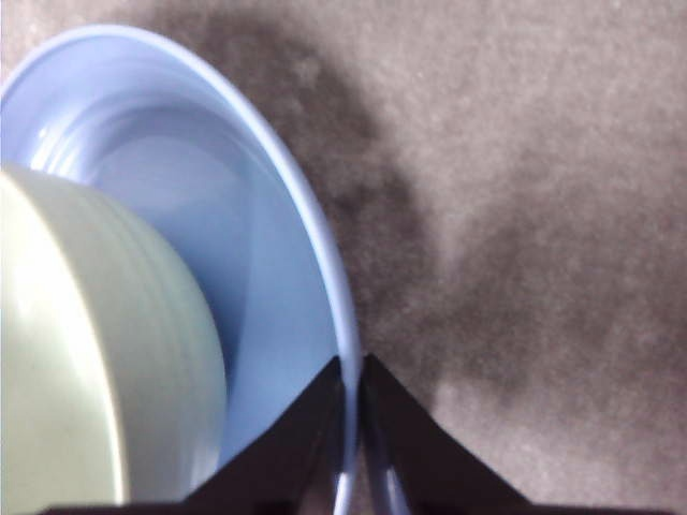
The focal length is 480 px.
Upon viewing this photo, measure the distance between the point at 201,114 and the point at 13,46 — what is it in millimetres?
139

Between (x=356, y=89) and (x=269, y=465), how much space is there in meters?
0.09

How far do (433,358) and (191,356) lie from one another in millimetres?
60

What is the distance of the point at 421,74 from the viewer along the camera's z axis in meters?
0.12

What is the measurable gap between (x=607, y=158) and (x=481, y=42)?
0.04m

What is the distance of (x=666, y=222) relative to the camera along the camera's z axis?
3.71 inches

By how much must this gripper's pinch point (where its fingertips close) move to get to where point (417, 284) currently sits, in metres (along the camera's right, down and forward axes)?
(0.016, -0.022, 0.000)

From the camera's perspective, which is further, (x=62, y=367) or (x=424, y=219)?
(x=62, y=367)

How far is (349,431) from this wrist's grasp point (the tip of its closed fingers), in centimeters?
1.8

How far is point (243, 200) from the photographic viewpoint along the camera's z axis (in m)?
0.15

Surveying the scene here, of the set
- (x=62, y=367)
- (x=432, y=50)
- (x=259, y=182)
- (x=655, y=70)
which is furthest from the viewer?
(x=62, y=367)

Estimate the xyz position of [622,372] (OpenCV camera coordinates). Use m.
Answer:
(0.056, 0.024, 0.101)

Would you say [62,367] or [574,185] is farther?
[62,367]

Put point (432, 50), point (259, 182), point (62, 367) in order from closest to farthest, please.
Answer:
point (432, 50)
point (259, 182)
point (62, 367)

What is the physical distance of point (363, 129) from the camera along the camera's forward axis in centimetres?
12.7

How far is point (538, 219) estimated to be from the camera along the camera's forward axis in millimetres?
107

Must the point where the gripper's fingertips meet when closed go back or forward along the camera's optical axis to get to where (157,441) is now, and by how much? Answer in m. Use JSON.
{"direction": "back", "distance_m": 0.017}

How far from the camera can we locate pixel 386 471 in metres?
0.09

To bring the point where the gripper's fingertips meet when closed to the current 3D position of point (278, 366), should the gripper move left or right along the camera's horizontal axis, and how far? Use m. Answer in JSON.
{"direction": "left", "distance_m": 0.023}

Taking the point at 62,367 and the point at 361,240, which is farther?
the point at 62,367

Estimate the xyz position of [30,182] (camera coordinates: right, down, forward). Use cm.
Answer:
(-7.2, -1.6, 10.8)

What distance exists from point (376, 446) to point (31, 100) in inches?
6.33

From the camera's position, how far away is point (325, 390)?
10.1cm

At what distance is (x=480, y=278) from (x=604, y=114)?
43 mm

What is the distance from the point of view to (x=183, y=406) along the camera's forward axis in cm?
11.4

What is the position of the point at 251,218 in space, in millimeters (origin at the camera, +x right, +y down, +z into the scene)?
(-30, -11, 145)

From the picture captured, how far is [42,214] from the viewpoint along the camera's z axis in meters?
0.10
